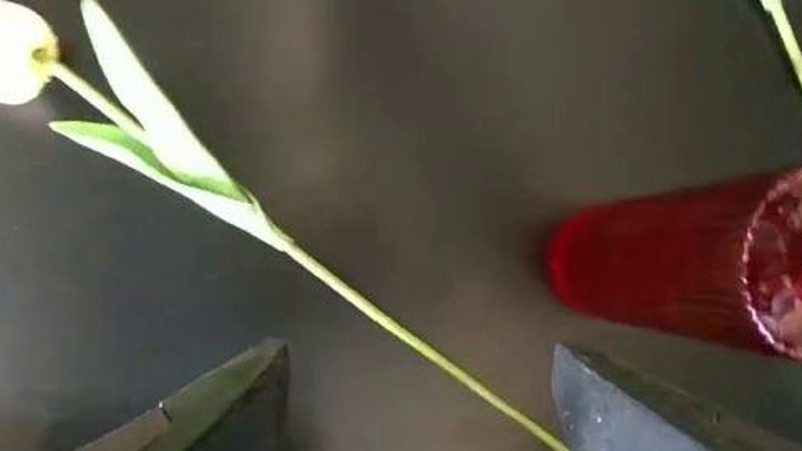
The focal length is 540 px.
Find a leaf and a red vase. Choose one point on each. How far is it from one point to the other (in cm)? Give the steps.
Leaf: pixel (174, 145), depth: about 20.8 cm
Red vase: pixel (731, 262), depth: about 13.8 cm
Difference across the image: about 17.8 cm
Depth difference = 20.8 - 13.8 = 7.0 cm
Total distance = sqrt(difference across the image^2 + depth difference^2) = sqrt(17.8^2 + 7.0^2) = 19.1 cm
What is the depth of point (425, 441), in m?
0.243
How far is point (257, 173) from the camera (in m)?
0.229
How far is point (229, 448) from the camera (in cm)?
7.2
